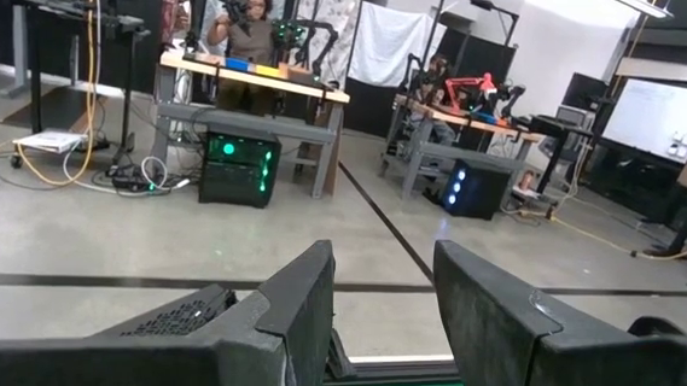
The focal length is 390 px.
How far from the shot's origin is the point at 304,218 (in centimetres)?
223.3

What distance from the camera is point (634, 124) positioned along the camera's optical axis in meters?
3.09

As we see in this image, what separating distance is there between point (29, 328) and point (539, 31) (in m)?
4.17

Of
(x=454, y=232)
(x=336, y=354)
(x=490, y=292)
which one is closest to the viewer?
(x=490, y=292)

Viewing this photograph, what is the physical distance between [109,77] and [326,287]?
3.87 meters

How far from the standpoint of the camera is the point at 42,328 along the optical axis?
122.0 cm

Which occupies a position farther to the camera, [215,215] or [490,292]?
[215,215]

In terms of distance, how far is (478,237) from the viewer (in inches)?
96.94

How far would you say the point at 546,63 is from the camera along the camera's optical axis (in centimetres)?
367.1

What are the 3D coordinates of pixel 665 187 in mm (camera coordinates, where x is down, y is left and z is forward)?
(-47, -2836, 3367)

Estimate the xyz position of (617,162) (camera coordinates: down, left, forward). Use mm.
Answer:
(-273, -2438, 3416)

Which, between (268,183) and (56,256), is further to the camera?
(268,183)

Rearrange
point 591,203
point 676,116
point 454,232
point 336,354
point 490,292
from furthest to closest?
point 591,203 > point 676,116 > point 454,232 > point 336,354 > point 490,292

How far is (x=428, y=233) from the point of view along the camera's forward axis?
2369 mm

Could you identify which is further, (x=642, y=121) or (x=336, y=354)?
(x=642, y=121)

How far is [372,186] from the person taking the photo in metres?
2.89

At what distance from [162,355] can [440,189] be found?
2.98 metres

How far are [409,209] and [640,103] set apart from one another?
2123mm

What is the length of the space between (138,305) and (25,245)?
58.8 cm

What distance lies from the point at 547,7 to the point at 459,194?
222.8 cm

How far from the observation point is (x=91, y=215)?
5.987 feet

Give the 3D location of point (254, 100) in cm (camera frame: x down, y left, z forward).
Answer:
(-51.1, 49.4, 216.9)

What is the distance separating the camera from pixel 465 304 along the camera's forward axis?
8.3cm
